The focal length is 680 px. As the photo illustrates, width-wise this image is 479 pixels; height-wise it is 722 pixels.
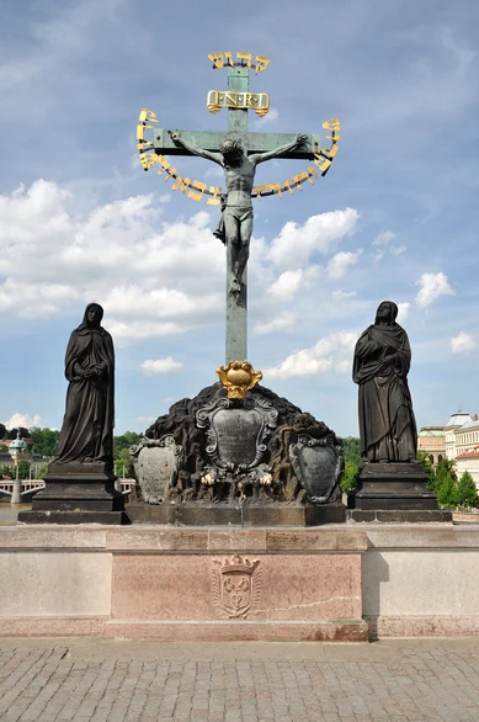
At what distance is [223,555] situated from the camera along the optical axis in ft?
25.0

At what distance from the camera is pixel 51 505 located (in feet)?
28.4

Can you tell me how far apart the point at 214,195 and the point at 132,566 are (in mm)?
6336

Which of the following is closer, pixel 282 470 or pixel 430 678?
pixel 430 678

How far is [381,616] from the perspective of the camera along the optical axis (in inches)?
314

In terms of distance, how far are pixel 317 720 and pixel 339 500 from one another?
395 cm

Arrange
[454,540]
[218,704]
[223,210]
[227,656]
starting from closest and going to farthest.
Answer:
[218,704]
[227,656]
[454,540]
[223,210]

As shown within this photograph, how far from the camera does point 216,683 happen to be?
6130 millimetres

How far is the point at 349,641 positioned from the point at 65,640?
10.4ft

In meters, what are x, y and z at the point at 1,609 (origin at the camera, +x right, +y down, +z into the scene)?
(-2.75, 2.87, 7.89)

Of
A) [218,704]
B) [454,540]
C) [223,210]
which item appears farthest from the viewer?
[223,210]

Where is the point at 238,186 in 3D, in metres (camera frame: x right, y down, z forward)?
(-0.02, -2.77, 10.84)

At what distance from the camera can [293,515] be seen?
8332 millimetres

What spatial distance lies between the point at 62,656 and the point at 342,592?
3.08m

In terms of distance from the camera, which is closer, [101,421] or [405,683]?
[405,683]

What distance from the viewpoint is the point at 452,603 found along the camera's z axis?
26.6 feet

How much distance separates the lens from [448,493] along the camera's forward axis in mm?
64603

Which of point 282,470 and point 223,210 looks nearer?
point 282,470

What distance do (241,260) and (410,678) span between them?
21.3 ft

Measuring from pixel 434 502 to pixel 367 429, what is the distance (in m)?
1.28

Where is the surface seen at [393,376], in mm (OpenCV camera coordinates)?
(2121, 212, 9393)

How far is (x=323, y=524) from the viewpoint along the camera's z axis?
8684mm

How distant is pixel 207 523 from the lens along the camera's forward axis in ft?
27.3
